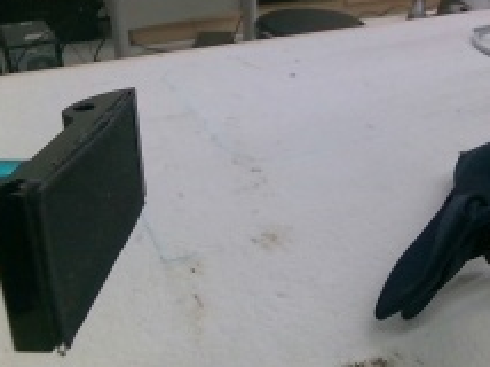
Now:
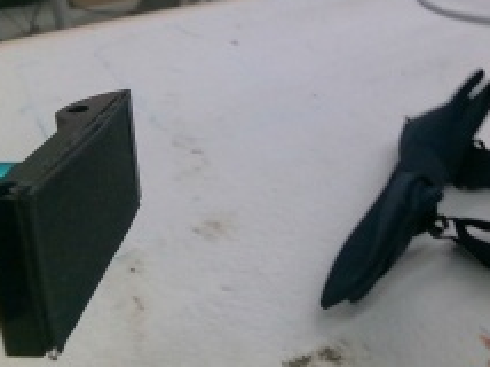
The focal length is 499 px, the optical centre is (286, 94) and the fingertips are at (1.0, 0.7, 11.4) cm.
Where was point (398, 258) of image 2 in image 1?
[453, 275]
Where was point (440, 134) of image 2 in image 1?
out of view
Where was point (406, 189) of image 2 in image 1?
[461, 207]
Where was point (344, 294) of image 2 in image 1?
[398, 306]
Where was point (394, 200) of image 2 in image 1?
[450, 217]
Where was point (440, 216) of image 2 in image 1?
out of view
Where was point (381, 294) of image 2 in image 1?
[435, 313]
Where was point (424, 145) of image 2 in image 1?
[480, 173]
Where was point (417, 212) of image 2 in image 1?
[473, 227]
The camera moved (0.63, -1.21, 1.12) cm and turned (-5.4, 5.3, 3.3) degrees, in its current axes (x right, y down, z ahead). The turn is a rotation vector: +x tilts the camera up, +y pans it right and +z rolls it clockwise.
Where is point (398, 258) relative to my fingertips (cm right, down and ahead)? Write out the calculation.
Match in image 1: (453, 275)
Lens distortion: small
Corrected for the turn = (453, 275) rotated by (5.4, -5.3, -3.3) degrees = (407, 211)
Parallax in y = 211 - 258 = -47 px
Pixels from centre = 211 - 94 = 117 px
Depth = (focal length · move down - pixels from centre · move ahead) / parallax = (499 · (-1.21) - 117 · 1.12) / (-47) = (-603.79 - 131.04) / (-47) = -734.83 / (-47) = 15.6 cm
Right of the camera = (x - centre x) · depth / focal length = (398 - 286) · 15.6 / 499 = 3.5 cm
Down from the camera = (y - centre y) · depth / focal length = (258 - 94) · 15.6 / 499 = 5.1 cm
Offset = (right, down, depth) - fingertips = (3.5, 5.1, 15.6) - (1.0, 0.7, 11.4) = (2.5, 4.4, 4.2) cm
Would the fingertips close on that exact spot? no
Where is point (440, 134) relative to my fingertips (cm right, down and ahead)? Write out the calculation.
Match in image 1: out of view, so can't triangulate
Depth ≈ 20.7 cm
Right of the camera = (x - centre x) · depth / focal length = (440 - 286) · 20.7 / 499 = 6.4 cm
Down from the camera = (y - centre y) · depth / focal length = (134 - 94) · 20.7 / 499 = 1.7 cm
Offset = (right, down, depth) - fingertips = (6.4, 1.7, 20.7) - (1.0, 0.7, 11.4) = (5.4, 1.0, 9.3) cm
Would the fingertips close on that exact spot? no
